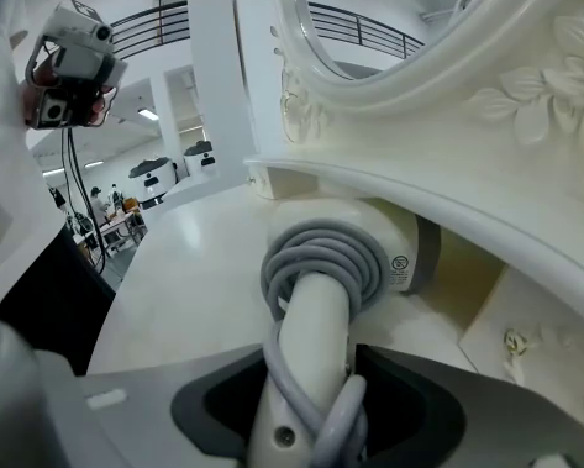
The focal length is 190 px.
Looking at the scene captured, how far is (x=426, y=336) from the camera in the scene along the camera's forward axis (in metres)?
0.101

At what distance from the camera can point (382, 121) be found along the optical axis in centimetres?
20.7

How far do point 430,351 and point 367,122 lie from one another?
0.277 metres

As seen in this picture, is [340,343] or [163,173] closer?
[340,343]

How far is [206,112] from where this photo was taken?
3.131 ft

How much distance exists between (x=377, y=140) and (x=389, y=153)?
0.111 ft

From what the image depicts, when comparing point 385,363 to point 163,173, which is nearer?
point 385,363

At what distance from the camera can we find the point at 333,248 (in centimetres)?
10.3

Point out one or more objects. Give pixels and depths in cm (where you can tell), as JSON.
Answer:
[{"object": "grey cord", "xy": [322, 422]}, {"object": "cream-white plastic hair dryer", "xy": [338, 257], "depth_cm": 10.0}]

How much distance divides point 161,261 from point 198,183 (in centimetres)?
97.5

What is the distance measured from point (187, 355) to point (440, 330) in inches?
8.22

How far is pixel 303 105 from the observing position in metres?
0.377

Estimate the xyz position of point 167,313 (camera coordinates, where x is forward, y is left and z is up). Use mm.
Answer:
(183, 144, -84)

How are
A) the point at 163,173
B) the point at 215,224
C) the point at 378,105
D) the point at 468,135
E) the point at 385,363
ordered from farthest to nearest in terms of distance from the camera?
the point at 163,173 > the point at 215,224 > the point at 378,105 > the point at 468,135 > the point at 385,363

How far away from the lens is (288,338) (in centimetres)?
7.9

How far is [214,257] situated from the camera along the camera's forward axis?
10.50 inches

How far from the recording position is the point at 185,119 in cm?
299.1

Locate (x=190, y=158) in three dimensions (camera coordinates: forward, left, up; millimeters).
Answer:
(2204, 1268, 951)
